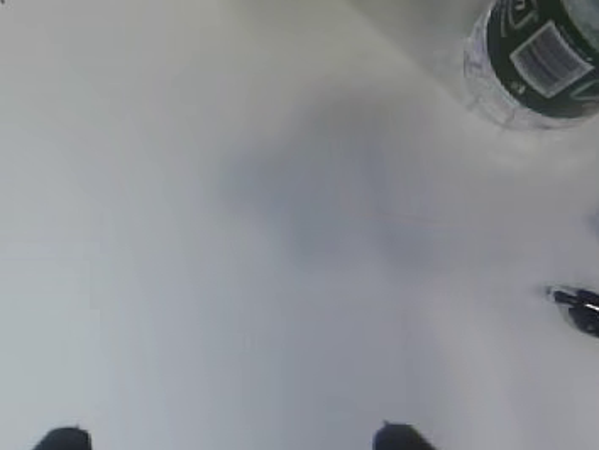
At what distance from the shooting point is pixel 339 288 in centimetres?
33.2

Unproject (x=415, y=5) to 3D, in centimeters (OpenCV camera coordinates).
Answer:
(4.8, -9.1, 36.1)

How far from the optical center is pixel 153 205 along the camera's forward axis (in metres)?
0.325

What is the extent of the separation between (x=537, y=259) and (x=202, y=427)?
15.1cm

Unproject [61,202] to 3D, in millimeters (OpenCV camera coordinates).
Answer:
(-93, -9, 319)

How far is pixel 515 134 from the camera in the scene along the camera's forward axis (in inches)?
14.06

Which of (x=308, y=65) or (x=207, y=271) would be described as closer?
(x=207, y=271)

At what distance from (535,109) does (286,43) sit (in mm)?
101

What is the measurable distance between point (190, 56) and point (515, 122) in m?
0.133

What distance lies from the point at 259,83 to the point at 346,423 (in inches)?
5.52

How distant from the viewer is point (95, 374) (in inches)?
12.15

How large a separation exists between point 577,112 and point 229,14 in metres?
0.140

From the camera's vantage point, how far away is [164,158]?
32.9cm

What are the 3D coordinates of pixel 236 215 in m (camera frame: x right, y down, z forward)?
(-0.025, -0.004, 0.330)

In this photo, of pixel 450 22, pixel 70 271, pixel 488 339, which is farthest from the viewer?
pixel 450 22

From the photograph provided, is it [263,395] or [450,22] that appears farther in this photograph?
[450,22]

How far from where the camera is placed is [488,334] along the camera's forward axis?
1.113 ft

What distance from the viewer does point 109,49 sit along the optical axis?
334 millimetres

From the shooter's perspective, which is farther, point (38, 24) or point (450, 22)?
point (450, 22)

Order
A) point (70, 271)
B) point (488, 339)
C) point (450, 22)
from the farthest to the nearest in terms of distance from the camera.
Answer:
point (450, 22) → point (488, 339) → point (70, 271)

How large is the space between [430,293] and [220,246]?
0.282ft

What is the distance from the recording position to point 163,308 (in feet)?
1.043

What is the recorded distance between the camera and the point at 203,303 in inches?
12.64
